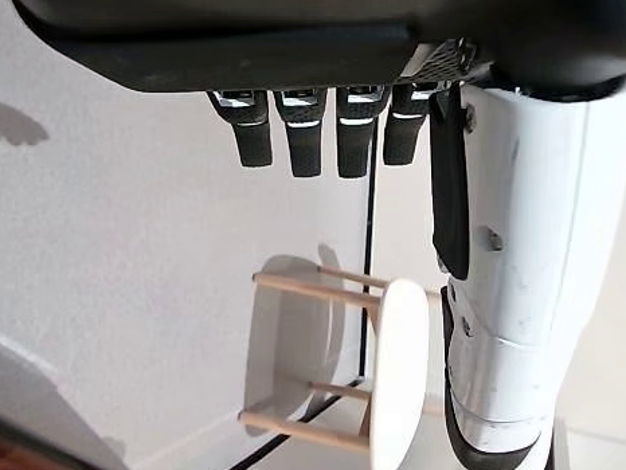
1. How far into the scene is the white stool at <386, 378>, counting from the camera in mm? A rough figure will do. Number only.
836
2. From where the camera sits, does point <85, 275> lie nearer than point <421, 392>?
Yes
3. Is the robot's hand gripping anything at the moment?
No, nothing visible
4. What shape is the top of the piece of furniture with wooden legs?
Rounded, like an oval
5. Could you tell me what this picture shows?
A sideways view of a pale room shows black robot fingers, a white robot limb and a white-topped stool or small table with light wooden legs.
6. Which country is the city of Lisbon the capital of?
Portugal
